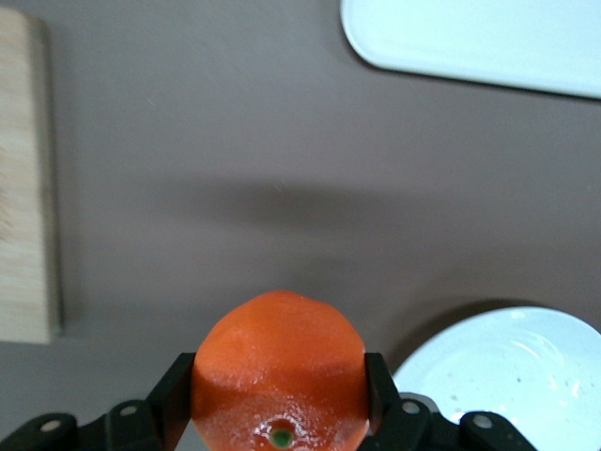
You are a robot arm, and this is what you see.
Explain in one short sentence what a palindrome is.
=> A palindrome is a word or phrase that reads the same forwards and backwards.
Please determine whether the orange @ x=279, y=371 is closer to the camera than the spot at x=157, y=344.
=> yes
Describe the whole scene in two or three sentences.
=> An orange citrus fruit is held between two black gripper fingers above a plain grey surface. A shiny white round dish is at the lower right, and part of a white object with a rounded corner is at the upper right. The edge of a light wooden board shows on the left.
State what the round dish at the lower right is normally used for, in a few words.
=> Holding or serving food
Compute the depth of the plate @ x=512, y=376 in camera coordinates. Reply in plain English.
=> Relative to the camera, the plate @ x=512, y=376 sits at a depth of 344 mm.
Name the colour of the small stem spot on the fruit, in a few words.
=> Green
